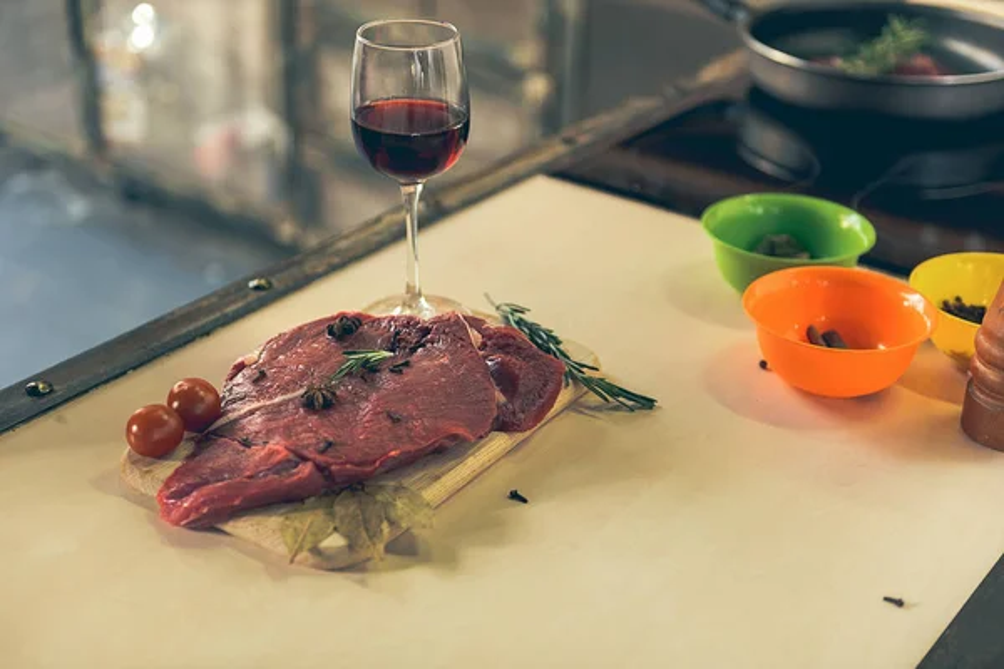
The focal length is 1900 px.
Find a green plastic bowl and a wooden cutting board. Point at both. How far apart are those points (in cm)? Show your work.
Green plastic bowl: at (783, 218), depth ≈ 139.7 cm
Wooden cutting board: at (414, 477), depth ≈ 109.8 cm
Offset in the image plane ≈ 30.8 cm
Depth offset = 139.7 - 109.8 = 29.9 cm
Distance = sqrt(offset in the image plane^2 + depth offset^2) = sqrt(30.8^2 + 29.9^2) = 42.9 cm
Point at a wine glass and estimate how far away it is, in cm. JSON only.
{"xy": [409, 126], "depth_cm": 118.3}
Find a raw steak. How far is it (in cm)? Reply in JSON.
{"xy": [362, 410], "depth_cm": 111.5}
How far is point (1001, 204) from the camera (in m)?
1.49
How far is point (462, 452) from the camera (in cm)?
112.2
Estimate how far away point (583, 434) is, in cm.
117.7
